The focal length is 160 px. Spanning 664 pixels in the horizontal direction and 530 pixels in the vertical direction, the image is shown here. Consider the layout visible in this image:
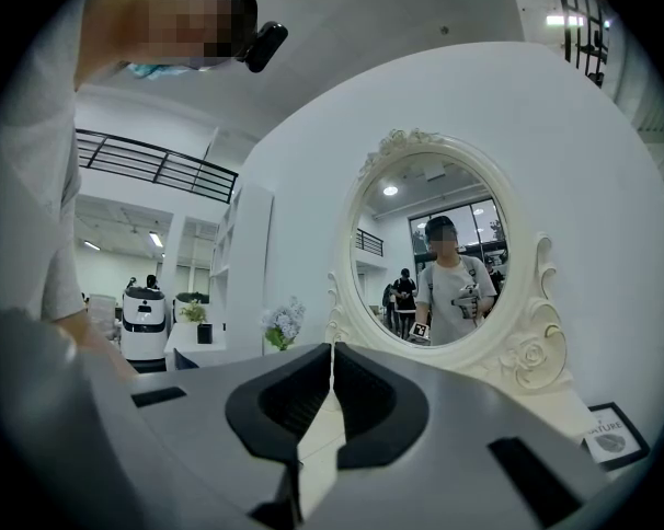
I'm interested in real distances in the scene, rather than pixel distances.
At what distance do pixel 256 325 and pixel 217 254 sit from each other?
0.910m

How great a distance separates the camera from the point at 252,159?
2310 mm

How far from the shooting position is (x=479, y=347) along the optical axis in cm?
25.0

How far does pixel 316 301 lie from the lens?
0.692 meters

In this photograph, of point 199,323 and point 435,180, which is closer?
point 435,180

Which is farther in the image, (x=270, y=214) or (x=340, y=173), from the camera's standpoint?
(x=270, y=214)

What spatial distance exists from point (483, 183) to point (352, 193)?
414 mm

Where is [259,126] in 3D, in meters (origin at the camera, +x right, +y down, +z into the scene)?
(-1.871, -3.507, 3.280)

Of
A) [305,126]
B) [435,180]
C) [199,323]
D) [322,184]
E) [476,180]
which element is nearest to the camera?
[476,180]

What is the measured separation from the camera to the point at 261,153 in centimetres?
194.1

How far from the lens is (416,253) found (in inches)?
17.56

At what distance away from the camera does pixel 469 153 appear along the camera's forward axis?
29.7 cm

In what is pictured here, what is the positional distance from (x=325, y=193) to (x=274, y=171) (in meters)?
0.927

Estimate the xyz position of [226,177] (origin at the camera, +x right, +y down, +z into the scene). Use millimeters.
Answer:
(-2465, -2016, 3223)

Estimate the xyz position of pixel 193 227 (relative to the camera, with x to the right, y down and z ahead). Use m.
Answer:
(-2.835, -0.768, 2.785)

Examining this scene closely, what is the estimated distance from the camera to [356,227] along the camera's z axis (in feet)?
1.915

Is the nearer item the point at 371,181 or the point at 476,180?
the point at 476,180

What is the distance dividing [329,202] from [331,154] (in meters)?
0.292

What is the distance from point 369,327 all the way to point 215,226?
3428mm

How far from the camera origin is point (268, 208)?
124.0cm

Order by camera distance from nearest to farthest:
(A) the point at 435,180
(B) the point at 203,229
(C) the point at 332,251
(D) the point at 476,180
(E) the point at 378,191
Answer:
(D) the point at 476,180, (A) the point at 435,180, (E) the point at 378,191, (C) the point at 332,251, (B) the point at 203,229

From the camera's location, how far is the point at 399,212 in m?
0.494

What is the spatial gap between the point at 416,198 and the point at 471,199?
0.525 ft
